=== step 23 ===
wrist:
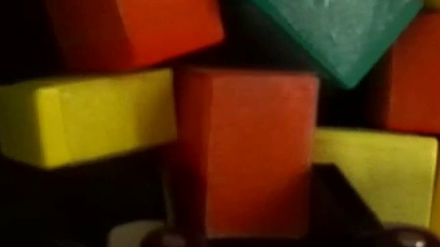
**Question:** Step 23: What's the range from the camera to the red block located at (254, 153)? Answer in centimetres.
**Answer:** Roughly 15.5 cm

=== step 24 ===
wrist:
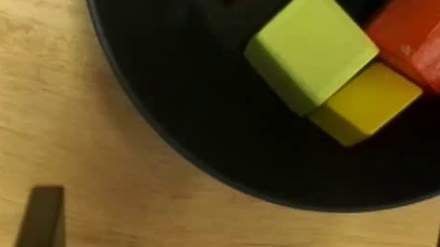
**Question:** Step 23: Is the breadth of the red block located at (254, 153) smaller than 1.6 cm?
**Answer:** No

